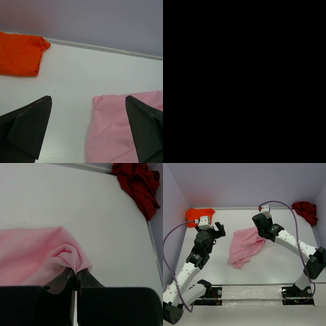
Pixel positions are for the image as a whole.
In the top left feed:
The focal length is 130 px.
The straight-line distance between the gripper tips and the pink t-shirt near (x=120, y=125) is 32.5 centimeters.
